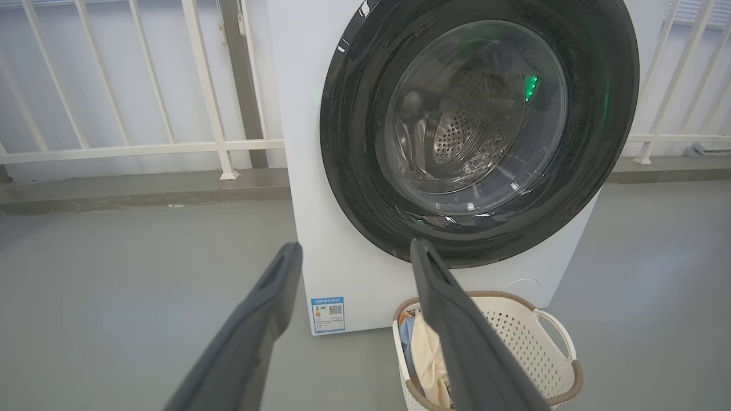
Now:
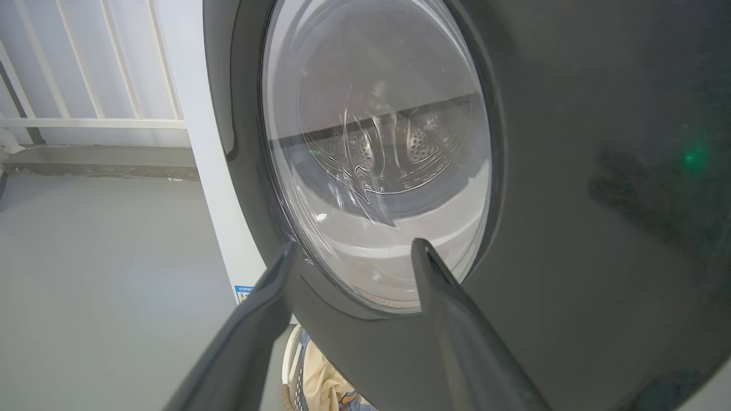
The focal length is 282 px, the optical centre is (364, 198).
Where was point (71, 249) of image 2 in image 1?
[83, 293]
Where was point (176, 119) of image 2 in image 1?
[171, 143]
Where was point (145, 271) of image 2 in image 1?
[182, 304]
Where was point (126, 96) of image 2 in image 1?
[113, 122]
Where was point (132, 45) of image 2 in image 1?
[121, 67]
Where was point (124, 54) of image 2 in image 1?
[111, 78]
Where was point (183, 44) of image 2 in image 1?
[289, 63]
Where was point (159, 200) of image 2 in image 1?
[164, 229]
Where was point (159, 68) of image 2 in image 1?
[152, 91]
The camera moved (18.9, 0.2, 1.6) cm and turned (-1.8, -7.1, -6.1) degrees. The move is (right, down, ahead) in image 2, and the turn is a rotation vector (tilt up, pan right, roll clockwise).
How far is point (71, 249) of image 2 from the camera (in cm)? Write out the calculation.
Match in image 1: (83, 293)
Lens distortion: too large to triangulate
Estimated depth ≈ 77.6 cm
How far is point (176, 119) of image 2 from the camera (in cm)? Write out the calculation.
Match in image 1: (171, 143)
Lens distortion: small
With the camera's turn undone = (171, 143) rotated by (1.8, 7.1, 6.1) degrees = (224, 121)
Shift in x = 224 − 176 = 48 px
Pixels from centre = 224 − 364 = -140 px
Depth = (focal length × move right − pixels from centre × move ahead) ÷ shift = (282 × 18.9 − (-140) × 1.6) ÷ 48 = (5329.8 − (-224)) ÷ 48 = 5553.8 ÷ 48 = 115.7 cm
